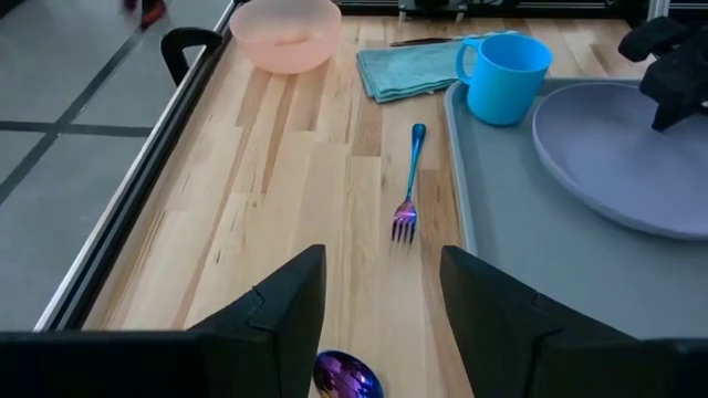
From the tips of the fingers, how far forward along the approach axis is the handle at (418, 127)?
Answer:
39.5 cm
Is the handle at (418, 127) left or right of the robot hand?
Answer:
right
